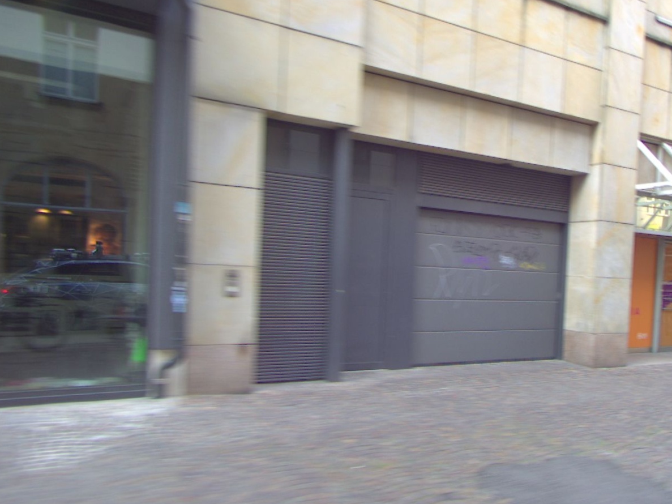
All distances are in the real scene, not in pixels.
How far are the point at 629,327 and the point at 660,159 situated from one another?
3.20m

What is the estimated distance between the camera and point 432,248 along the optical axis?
27.5ft

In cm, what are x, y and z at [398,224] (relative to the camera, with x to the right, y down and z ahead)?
(90, -38, 800)

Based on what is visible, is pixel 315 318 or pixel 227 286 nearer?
pixel 227 286

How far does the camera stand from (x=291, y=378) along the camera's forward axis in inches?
275

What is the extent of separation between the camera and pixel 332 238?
7041 millimetres

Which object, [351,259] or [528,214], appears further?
[528,214]

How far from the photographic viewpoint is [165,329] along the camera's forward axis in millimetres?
5959

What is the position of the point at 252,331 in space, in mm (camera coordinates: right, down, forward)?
(-993, 921, 6774)

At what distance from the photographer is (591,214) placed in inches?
347

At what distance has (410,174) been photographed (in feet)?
26.4

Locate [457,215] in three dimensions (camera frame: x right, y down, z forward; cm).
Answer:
(188, -55, 857)

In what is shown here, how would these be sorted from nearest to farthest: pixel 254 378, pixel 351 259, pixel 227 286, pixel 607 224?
pixel 227 286
pixel 254 378
pixel 351 259
pixel 607 224

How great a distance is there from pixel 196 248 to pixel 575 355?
6.39 m

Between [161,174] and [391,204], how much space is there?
3.27 meters

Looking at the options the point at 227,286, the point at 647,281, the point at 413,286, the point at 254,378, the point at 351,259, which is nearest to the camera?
the point at 227,286

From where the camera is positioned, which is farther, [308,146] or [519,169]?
[519,169]

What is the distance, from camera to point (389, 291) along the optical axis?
7.94 m

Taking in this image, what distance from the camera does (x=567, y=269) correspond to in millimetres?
9212

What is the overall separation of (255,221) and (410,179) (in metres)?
2.44

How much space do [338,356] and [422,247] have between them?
207 cm

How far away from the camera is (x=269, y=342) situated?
6.87 m

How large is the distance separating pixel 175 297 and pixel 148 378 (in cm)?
85
